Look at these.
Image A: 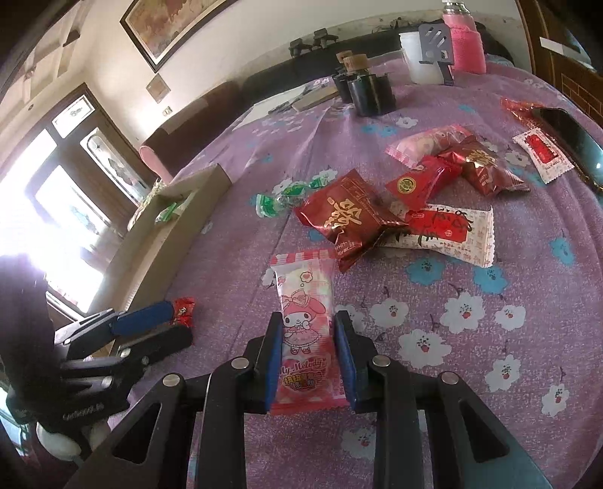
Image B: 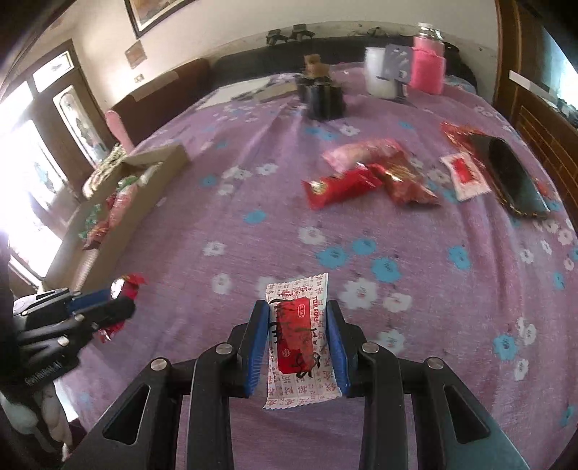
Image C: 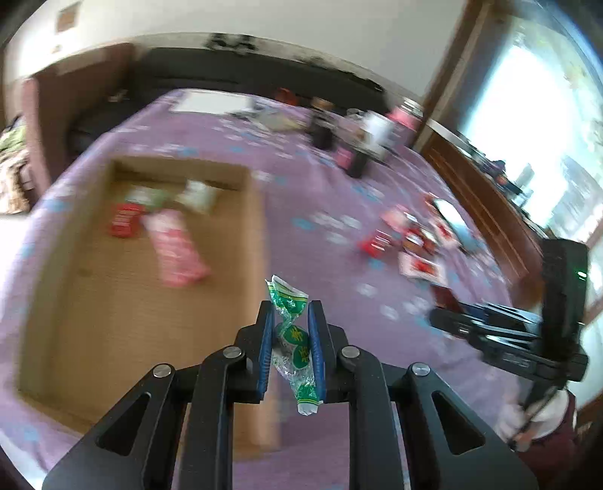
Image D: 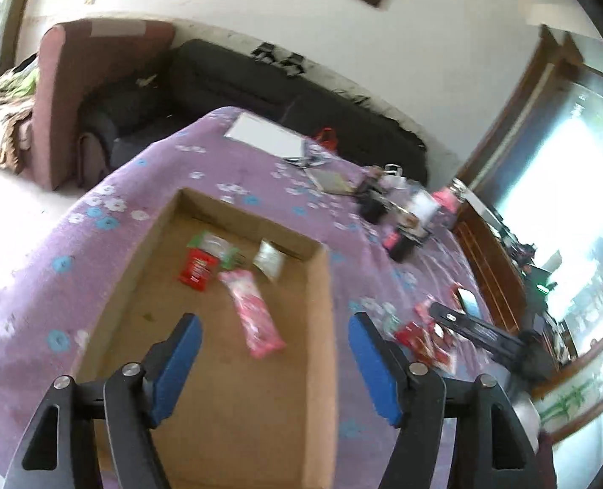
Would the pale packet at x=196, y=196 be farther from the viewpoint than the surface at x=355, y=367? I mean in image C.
Yep.
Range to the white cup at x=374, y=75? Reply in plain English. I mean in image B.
Looks like 30.0 cm.
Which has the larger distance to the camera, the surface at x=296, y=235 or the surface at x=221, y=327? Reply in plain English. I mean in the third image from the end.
The surface at x=296, y=235 is further away.
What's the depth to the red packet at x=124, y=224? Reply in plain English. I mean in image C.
The red packet at x=124, y=224 sits about 19.8 cm away.
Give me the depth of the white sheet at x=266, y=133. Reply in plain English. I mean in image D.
Depth: 62.5 cm.
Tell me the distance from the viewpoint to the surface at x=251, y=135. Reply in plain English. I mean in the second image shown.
It's about 30.7 cm away.
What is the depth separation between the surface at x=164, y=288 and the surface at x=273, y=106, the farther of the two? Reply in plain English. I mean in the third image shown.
About 38.7 cm further away.
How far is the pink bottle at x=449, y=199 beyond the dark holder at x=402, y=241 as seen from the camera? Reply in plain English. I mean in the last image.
Something like 18.1 cm.
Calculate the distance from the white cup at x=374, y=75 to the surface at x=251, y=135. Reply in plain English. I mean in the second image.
They're about 26.0 cm apart.
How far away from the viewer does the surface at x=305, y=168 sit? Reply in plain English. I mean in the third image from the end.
Its depth is about 23.6 cm.
